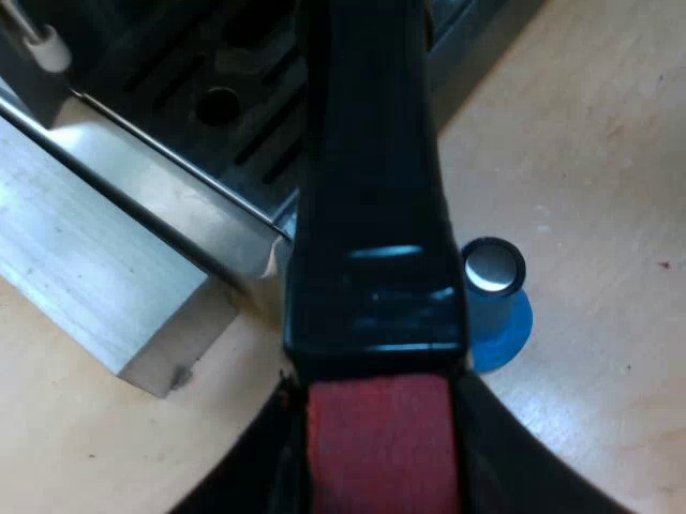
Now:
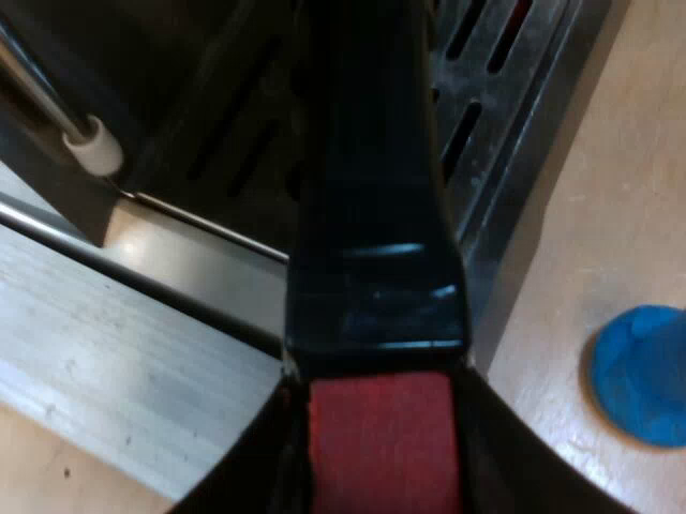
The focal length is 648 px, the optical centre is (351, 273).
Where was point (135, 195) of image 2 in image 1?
[82, 95]
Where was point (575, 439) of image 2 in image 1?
hidden
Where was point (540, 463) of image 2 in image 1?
on the gripper
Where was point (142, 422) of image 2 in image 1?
[44, 262]
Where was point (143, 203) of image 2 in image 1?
[87, 103]
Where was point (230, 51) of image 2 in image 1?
out of view
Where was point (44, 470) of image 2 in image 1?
out of view
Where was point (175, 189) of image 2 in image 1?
[112, 95]
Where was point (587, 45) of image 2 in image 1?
[464, 45]
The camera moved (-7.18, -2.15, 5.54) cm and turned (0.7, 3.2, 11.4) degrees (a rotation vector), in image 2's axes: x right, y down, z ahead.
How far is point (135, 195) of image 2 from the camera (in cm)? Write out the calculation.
In image 1: (82, 95)
Lens distortion: small
With the camera's turn undone = (82, 95) rotated by (-0.7, -3.2, -11.4) degrees = (9, 160)
Shift in x = 9 - 135 = -126 px
Pixels from centre = 9 - 351 = -342 px
Depth = (focal length * move right - pixels from centre * move ahead) / shift = (648 * (-7.18) - (-342) * 5.54) / (-126) = (-4652.64 - (-1894.68)) / (-126) = -2757.96 / (-126) = 21.9 cm
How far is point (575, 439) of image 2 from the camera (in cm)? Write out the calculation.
In image 1: hidden, so can't triangulate
Depth by eye ≈ 23.7 cm
